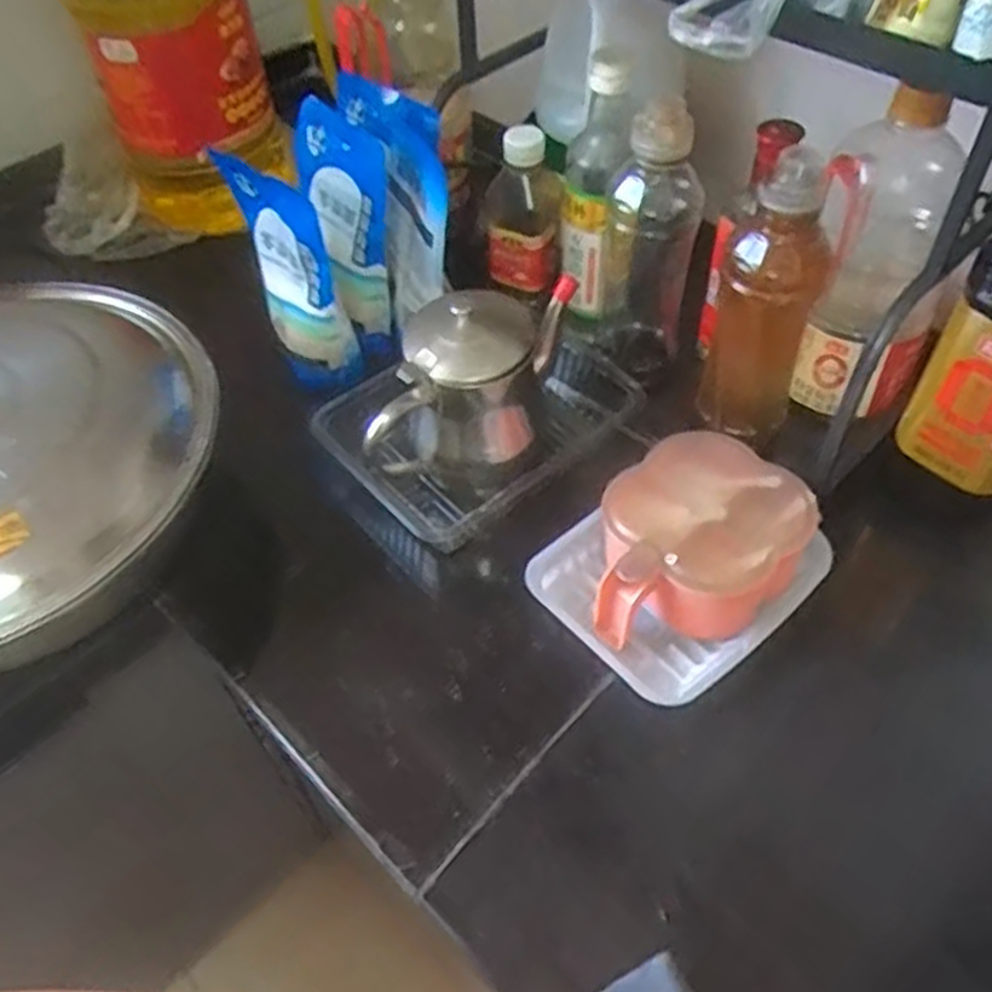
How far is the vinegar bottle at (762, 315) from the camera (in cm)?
59.5
